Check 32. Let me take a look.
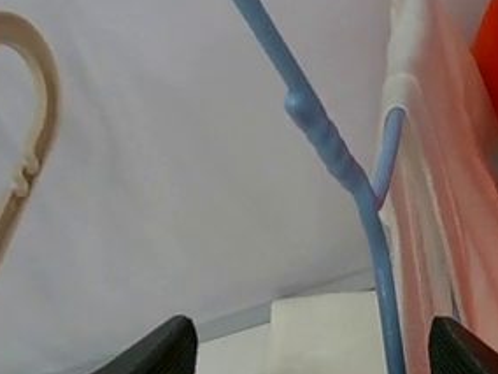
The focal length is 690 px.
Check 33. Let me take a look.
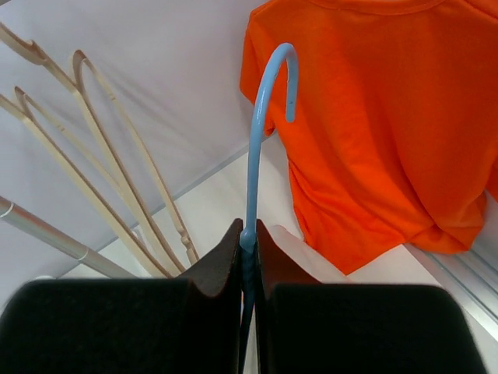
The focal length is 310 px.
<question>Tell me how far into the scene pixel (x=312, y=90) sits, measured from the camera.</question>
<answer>47.0 centimeters</answer>
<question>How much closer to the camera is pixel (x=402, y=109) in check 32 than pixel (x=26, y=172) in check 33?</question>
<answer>34.9 centimeters</answer>
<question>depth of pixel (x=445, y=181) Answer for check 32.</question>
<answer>22.7 centimeters</answer>
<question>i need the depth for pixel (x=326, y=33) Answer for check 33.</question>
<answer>40.0 centimeters</answer>
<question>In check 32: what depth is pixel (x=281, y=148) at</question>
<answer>51.5 centimeters</answer>
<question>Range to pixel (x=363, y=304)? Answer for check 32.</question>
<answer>60.9 centimeters</answer>
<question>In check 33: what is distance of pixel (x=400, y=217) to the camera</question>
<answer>53.9 centimeters</answer>
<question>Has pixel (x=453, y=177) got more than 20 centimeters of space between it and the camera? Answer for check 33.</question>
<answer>yep</answer>
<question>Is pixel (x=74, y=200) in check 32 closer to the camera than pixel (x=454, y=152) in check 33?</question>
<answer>nope</answer>
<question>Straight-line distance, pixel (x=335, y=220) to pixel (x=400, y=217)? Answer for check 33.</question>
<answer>11.4 centimeters</answer>
